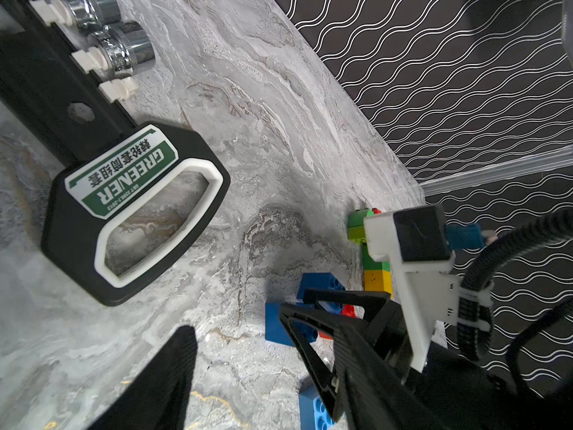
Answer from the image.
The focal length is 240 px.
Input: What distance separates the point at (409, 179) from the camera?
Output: 76.3 cm
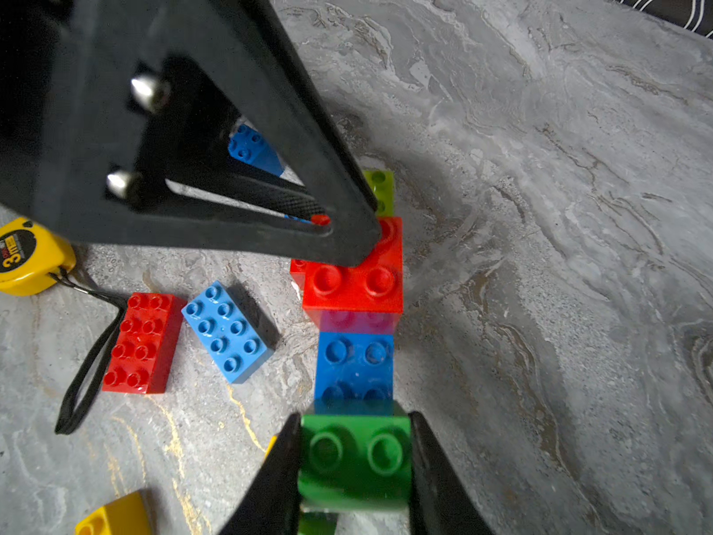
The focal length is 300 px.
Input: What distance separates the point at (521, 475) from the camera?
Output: 19.2 cm
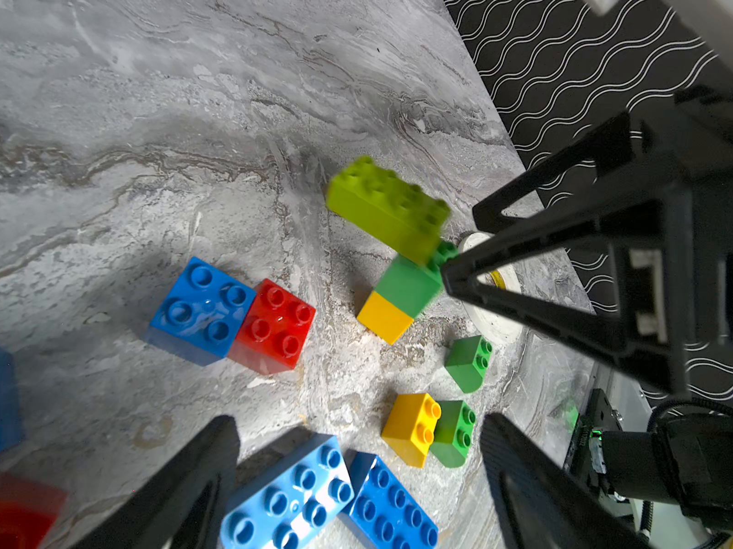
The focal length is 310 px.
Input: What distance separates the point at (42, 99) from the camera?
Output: 14.5 cm
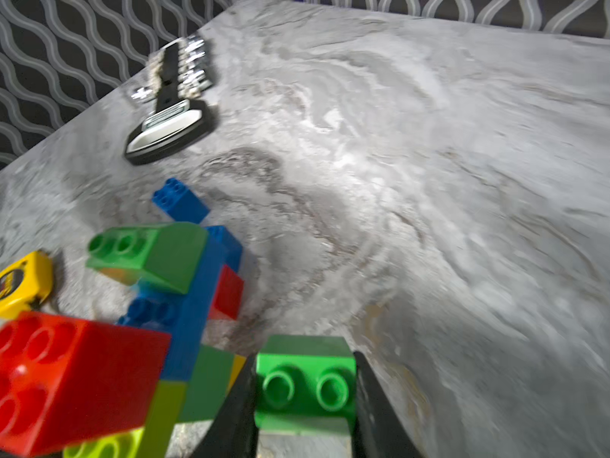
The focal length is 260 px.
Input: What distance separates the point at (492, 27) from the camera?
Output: 32.0 cm
